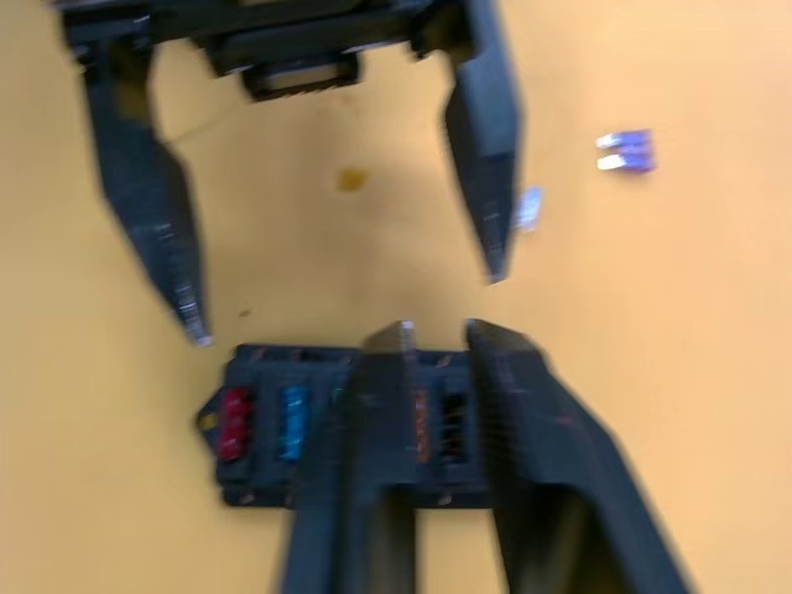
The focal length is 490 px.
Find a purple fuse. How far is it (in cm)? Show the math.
Location: (625, 151)
Endpoints: (602, 154), (653, 151)
Apparent span = √((653 − 602)² + (154 − 151)²) = 51 px
Real span ≈ 2.2 cm
Depth = focal length × real span / apparent span = 490 × 2.2 / 51 = 21.1 cm
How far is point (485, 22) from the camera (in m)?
0.119
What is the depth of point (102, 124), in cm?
11.2
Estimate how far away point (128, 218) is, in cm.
11.2
